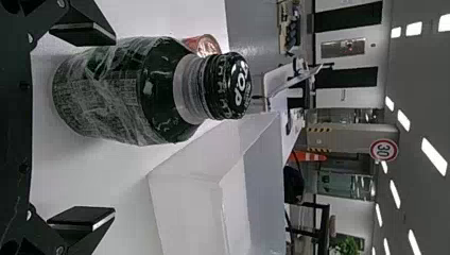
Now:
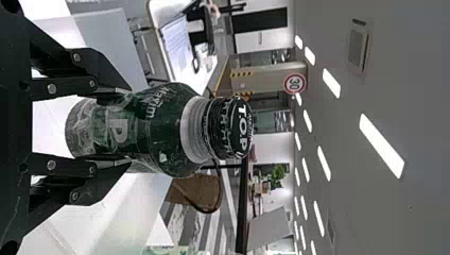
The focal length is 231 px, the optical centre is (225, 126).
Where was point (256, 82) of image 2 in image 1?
[334, 139]
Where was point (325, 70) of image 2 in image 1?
[425, 140]
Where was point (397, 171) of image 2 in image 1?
out of view
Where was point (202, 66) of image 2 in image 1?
[292, 128]
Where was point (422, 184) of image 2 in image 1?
out of view
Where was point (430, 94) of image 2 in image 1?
out of view
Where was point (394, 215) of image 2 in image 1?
out of view
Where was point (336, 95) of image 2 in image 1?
[441, 171]
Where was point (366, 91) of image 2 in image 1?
out of view
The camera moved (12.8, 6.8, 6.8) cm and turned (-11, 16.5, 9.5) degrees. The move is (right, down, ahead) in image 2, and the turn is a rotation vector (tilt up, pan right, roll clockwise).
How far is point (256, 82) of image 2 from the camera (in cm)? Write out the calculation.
Match in image 1: (334, 139)
Lens distortion: small
Corrected for the turn = (334, 139) rotated by (11, -16.5, -9.5) degrees = (259, 83)
Shift in x = 259 - 256 = 3 px, too small to triangulate
Estimated depth ~ 814.5 cm
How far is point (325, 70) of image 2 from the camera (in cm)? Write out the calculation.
Match in image 1: (425, 140)
Lens distortion: small
Corrected for the turn = (425, 140) rotated by (11, -16.5, -9.5) degrees = (328, 74)
Shift in y = 74 - 70 = 4 px, too small to triangulate
Estimated depth ~ 570.0 cm
